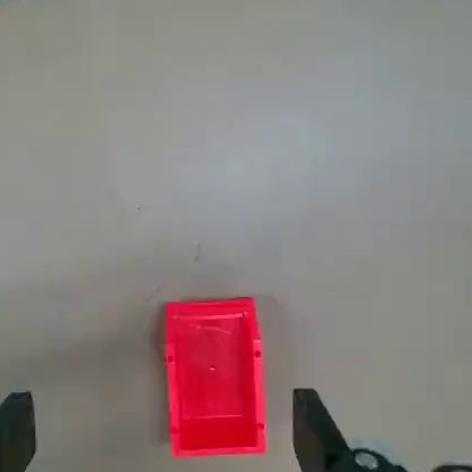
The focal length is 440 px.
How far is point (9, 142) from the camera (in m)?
0.57
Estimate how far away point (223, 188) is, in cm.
56.8
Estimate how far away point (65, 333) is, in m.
0.59
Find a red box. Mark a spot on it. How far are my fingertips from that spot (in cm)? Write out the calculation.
Where the fingertips would meet: at (167, 394), depth ~ 15.6 cm
Red box: at (215, 375), depth ~ 57.1 cm
Ahead = object depth - fingertip depth = 57.1 - 15.6 = 41.5 cm
Right of the fingertips ~ 4.0 cm
Down from the fingertips ~ 12.2 cm
Distance = sqrt(ahead**2 + right**2 + down**2) = sqrt(41.5**2 + 4.0**2 + 12.2**2) = 43.4 cm
